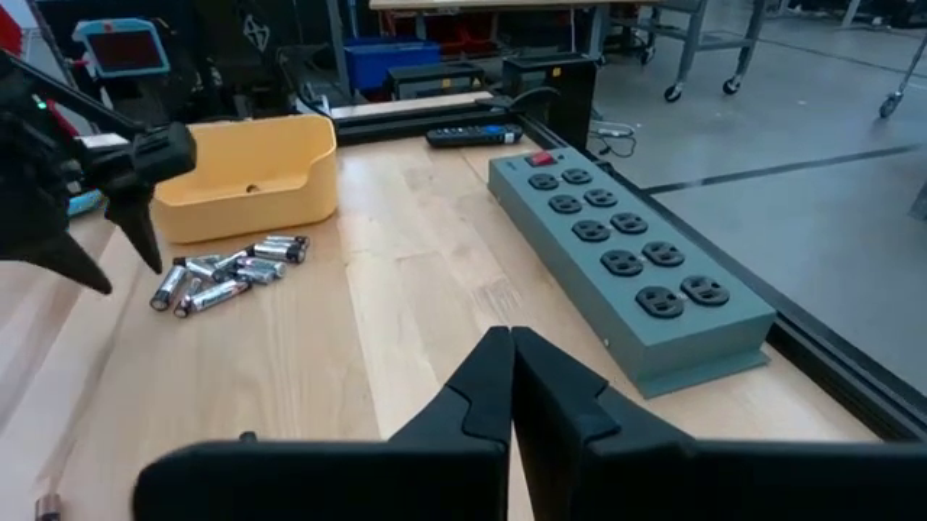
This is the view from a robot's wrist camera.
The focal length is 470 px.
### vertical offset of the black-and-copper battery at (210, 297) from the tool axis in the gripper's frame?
Down: 4.5 inches

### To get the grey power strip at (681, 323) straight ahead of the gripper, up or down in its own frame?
Down

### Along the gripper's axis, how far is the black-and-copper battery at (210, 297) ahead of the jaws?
10.6 inches

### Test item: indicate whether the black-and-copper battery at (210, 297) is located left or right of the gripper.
Left

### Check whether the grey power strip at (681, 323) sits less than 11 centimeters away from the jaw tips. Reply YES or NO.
NO

